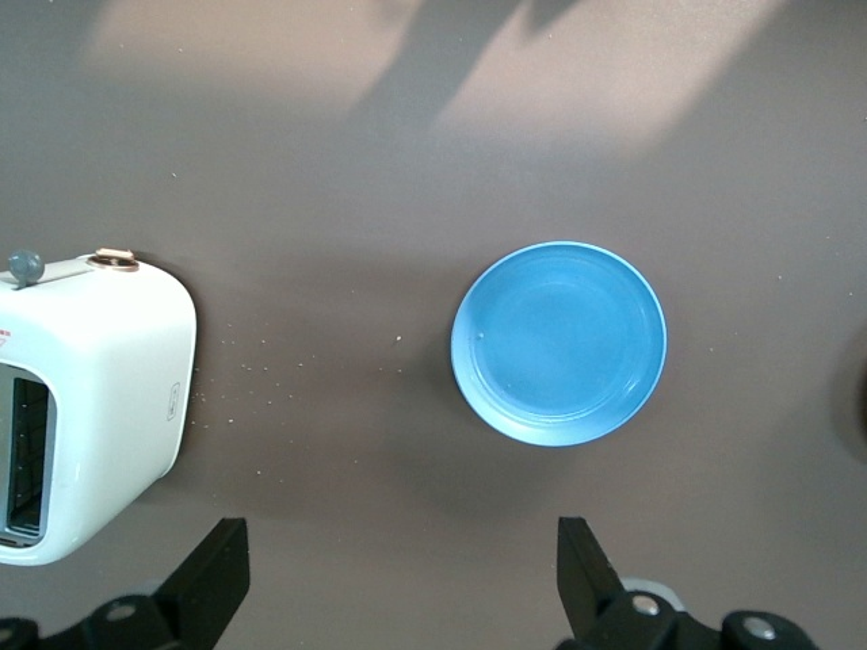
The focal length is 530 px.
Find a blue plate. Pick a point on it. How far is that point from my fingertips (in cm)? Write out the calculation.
Where the fingertips would meet: pixel (404, 529), depth ≈ 16.4 cm
Blue plate: pixel (560, 343), depth ≈ 50.6 cm
Ahead = object depth - fingertip depth = 50.6 - 16.4 = 34.2 cm
Right of the fingertips ≈ 12.8 cm
Down from the fingertips ≈ -5.0 cm
Total distance = sqrt(ahead^2 + right^2 + down^2) = sqrt(34.2^2 + 12.8^2 + (-5.0)^2) = 36.9 cm
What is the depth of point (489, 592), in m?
0.586
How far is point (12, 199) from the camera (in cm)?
49.7
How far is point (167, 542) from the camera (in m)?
0.586
